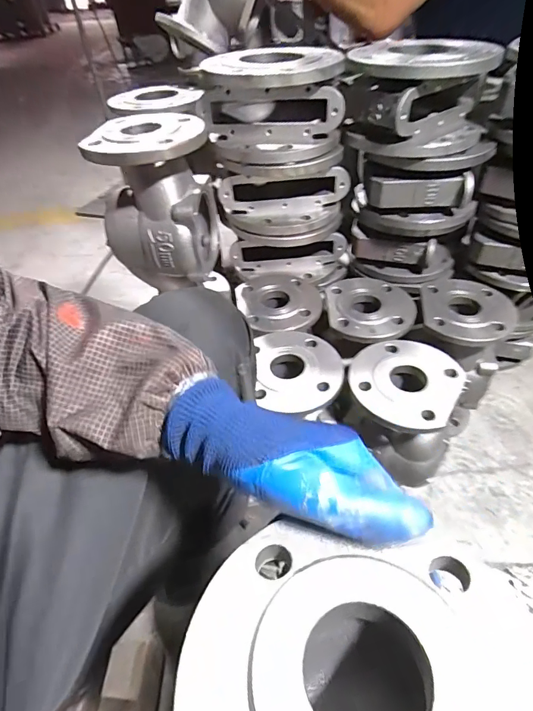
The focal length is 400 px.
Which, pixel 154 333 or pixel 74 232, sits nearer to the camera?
pixel 154 333

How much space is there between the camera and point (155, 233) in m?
0.542

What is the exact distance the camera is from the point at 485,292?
67.5 cm

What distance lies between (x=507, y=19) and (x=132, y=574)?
1.312 m

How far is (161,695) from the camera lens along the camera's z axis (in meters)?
0.542

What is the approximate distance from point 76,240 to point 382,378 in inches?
53.83

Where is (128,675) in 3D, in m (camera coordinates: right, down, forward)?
(-0.185, 0.428, 0.532)

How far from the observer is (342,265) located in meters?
0.820

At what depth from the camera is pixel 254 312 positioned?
678mm

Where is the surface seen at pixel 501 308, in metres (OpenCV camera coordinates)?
(0.381, -0.077, 0.644)

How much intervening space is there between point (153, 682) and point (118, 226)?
0.630 meters

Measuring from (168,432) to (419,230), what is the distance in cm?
60.9

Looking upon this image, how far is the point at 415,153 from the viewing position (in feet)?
1.912

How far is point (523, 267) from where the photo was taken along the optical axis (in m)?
0.702

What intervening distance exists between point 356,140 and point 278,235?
0.620 feet

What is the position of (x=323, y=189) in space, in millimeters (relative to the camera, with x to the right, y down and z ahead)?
(101, -293, 700)

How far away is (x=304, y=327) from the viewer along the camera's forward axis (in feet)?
2.155

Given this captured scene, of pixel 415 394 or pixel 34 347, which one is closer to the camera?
pixel 34 347

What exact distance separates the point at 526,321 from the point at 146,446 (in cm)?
84.7

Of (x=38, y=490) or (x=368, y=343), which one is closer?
(x=38, y=490)

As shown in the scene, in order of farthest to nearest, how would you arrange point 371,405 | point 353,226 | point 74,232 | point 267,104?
point 74,232 → point 353,226 → point 267,104 → point 371,405

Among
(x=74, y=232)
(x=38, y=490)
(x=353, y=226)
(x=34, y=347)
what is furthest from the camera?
(x=74, y=232)

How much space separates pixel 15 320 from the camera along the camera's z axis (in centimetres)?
26.0
